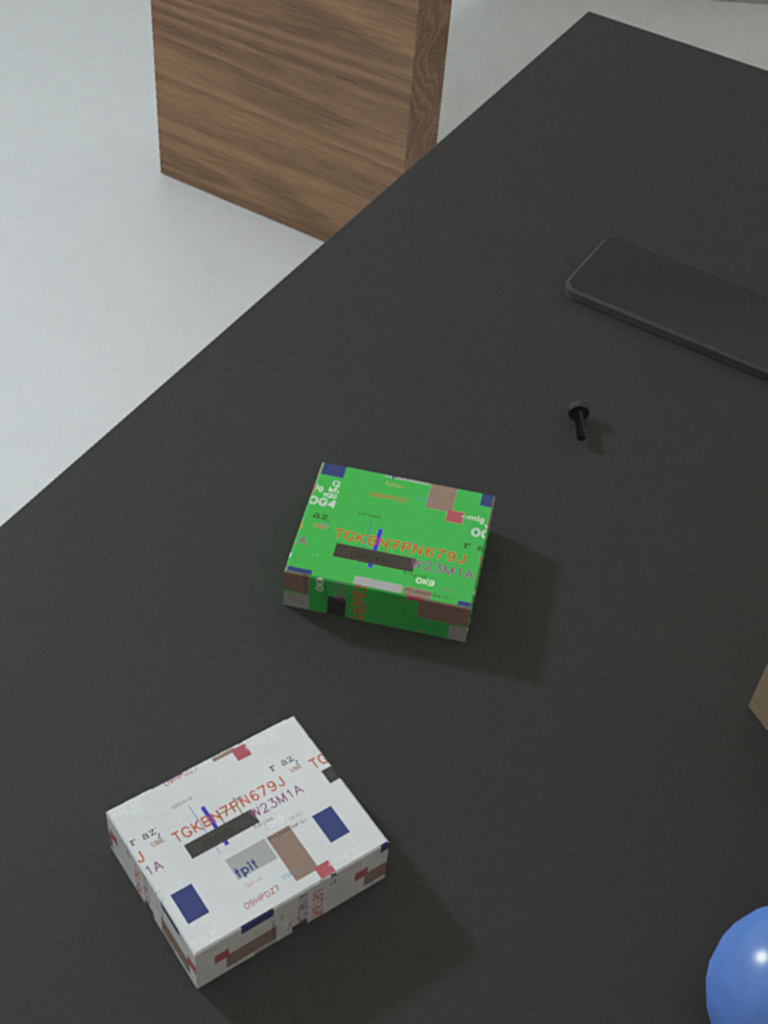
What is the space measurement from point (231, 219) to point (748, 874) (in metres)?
1.851

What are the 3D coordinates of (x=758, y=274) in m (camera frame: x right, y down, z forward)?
(0.238, -0.151, 0.870)

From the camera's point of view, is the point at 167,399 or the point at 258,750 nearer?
the point at 258,750

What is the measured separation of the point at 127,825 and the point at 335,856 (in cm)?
8.3

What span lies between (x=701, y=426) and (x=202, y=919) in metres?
0.406

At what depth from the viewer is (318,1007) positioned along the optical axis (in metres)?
0.522

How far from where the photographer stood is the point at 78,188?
229.6 centimetres

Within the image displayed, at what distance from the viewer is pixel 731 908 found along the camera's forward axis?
56.3cm

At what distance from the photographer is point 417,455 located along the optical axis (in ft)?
2.412

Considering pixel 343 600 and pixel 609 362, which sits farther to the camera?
pixel 609 362

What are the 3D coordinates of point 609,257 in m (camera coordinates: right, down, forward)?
(0.141, -0.160, 0.858)

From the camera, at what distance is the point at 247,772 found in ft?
1.831

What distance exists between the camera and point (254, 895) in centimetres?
52.1

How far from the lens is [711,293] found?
2.753ft

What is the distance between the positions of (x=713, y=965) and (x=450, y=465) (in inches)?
12.21

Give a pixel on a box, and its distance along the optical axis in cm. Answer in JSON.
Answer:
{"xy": [246, 848], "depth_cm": 53.4}

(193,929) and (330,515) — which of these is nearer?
(193,929)

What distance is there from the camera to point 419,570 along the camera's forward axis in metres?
0.645
